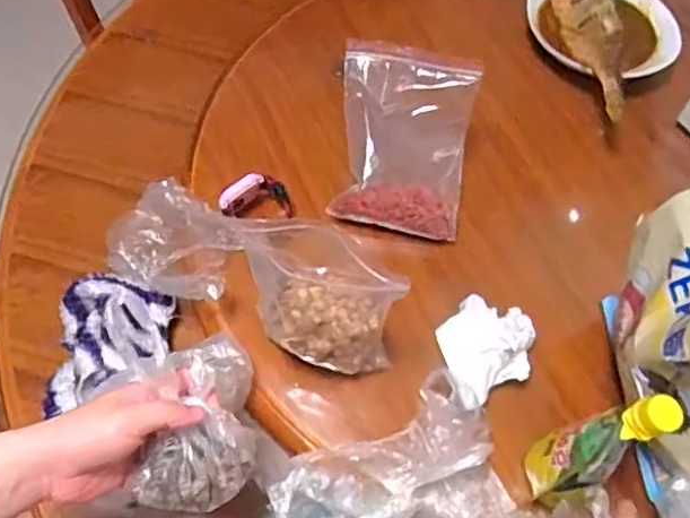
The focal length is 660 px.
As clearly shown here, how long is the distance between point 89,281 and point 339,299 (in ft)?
0.79

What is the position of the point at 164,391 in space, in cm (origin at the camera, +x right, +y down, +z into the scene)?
(-12.1, 8.9, 43.9)

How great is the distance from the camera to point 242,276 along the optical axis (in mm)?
652

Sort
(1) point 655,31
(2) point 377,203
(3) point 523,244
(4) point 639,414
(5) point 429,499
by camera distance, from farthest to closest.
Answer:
(1) point 655,31, (3) point 523,244, (2) point 377,203, (5) point 429,499, (4) point 639,414

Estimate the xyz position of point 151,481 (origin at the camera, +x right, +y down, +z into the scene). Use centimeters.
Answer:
(-12.8, 14.8, 43.6)

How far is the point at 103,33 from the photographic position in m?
0.91

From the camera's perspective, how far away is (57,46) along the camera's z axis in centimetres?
111.9

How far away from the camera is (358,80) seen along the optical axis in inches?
26.62

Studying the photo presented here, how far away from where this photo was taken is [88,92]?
0.85 m

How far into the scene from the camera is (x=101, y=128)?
814 millimetres

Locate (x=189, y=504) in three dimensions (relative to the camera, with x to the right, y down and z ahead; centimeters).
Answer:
(-10.6, 16.7, 44.4)

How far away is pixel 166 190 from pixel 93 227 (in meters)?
0.14

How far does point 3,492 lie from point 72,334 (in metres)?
0.24

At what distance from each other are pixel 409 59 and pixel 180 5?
1.304ft

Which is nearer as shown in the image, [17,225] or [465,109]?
[465,109]

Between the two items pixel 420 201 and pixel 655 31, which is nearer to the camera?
pixel 420 201

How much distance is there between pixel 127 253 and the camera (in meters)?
0.63

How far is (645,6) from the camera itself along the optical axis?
2.768 feet

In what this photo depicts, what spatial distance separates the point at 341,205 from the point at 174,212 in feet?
0.55

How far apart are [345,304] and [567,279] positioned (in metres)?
0.28

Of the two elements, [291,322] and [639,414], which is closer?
[639,414]

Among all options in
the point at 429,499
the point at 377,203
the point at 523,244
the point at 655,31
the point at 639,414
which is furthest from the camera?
the point at 655,31

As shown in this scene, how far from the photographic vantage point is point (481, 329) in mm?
584
